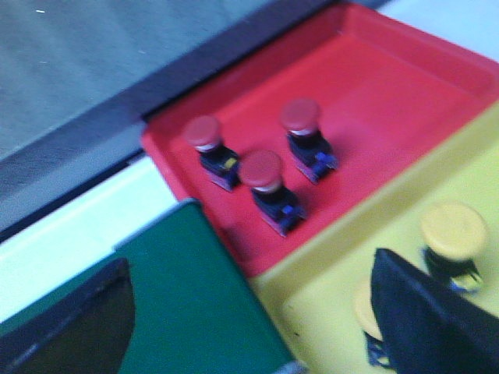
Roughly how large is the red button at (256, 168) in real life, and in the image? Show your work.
Physical span ≈ 3.5 cm
Endpoints: (240, 168), (281, 168)
Span in pixels = 281 - 240 = 41 px
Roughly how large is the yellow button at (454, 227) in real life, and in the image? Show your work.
Physical span ≈ 3.6 cm
Endpoints: (454, 202), (454, 260)
Span in pixels = 260 - 202 = 58 px
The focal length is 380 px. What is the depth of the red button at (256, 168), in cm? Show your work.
Depth = focal length × physical span / span in pixels = 380 × 3.5 / 41 = 32.4 cm
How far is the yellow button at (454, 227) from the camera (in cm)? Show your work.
Depth = focal length × physical span / span in pixels = 380 × 3.6 / 58 = 23.6 cm
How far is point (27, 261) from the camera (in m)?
0.43
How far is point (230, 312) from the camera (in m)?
0.26
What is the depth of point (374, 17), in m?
0.47
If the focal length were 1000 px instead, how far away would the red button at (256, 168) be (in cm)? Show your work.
Depth = focal length × physical span / span in pixels = 1000 × 3.5 / 41 = 85.4 cm
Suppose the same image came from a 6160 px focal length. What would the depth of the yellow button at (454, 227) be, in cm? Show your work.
Depth = focal length × physical span / span in pixels = 6160 × 3.6 / 58 = 382.3 cm
